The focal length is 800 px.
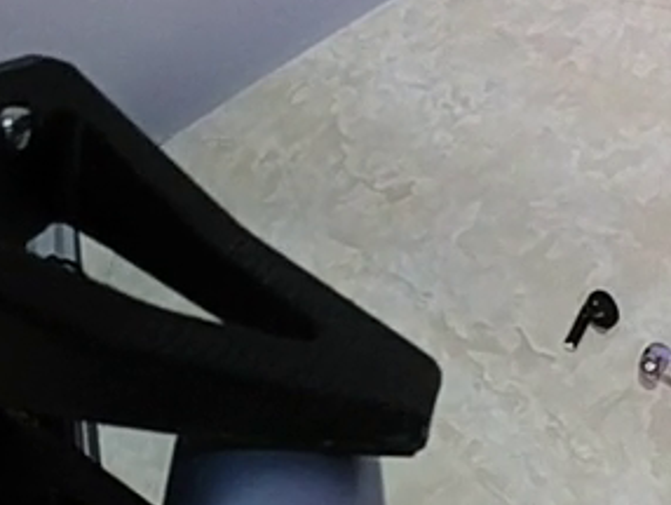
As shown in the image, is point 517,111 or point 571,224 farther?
point 517,111

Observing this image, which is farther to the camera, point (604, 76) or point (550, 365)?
point (604, 76)

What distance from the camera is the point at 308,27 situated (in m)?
0.64

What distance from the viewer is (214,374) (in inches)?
3.09

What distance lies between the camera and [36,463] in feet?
0.46

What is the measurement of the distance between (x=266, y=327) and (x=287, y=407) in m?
0.02

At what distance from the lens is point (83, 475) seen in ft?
0.46

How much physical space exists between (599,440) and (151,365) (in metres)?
0.31

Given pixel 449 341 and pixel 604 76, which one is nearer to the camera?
pixel 449 341

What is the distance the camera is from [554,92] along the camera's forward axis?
1.520 ft

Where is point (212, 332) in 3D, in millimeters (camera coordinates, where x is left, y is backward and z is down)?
(13, -81, 8)

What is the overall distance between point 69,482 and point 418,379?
3.20 inches

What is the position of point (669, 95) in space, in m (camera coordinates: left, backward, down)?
(-0.190, -0.424, -0.090)

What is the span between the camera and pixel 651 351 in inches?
13.63

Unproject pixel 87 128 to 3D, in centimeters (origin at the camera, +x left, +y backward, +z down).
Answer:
(3.4, -10.6, -1.7)

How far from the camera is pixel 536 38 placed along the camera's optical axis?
49.4cm

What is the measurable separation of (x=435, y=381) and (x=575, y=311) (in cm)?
31.1

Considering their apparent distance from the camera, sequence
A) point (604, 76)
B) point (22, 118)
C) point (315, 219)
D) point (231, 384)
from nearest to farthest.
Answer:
point (231, 384) → point (22, 118) → point (604, 76) → point (315, 219)

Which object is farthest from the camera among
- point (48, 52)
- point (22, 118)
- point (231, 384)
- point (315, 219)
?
point (48, 52)

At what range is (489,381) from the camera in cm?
38.4

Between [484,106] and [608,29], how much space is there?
3.74 inches

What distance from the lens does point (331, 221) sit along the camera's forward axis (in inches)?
19.31

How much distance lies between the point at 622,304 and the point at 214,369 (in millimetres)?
331
